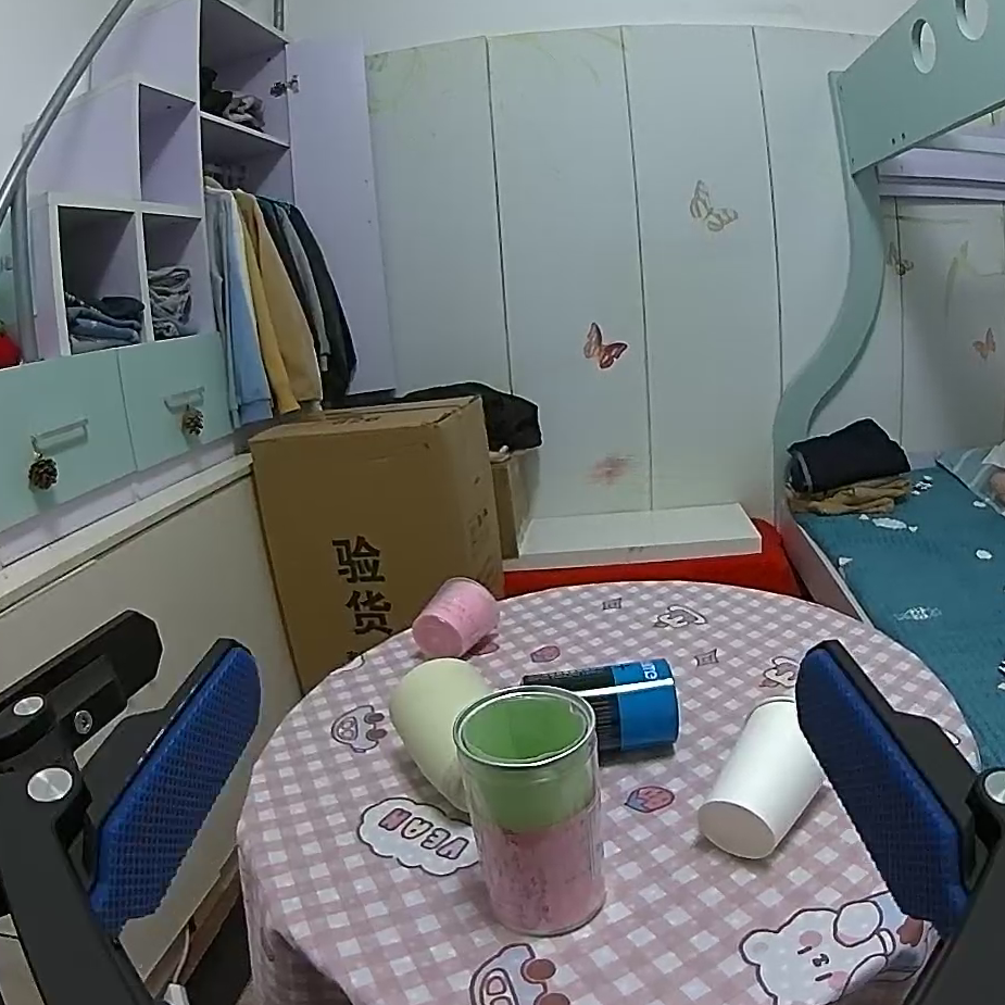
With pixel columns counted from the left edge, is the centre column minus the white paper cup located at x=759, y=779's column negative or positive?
negative
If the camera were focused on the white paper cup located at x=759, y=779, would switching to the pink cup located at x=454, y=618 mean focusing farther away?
yes
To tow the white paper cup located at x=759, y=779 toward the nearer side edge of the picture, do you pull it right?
yes
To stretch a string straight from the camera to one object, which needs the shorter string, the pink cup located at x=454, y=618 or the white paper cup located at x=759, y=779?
the white paper cup
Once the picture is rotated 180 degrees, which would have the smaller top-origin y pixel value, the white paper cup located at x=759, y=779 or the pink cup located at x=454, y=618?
the white paper cup
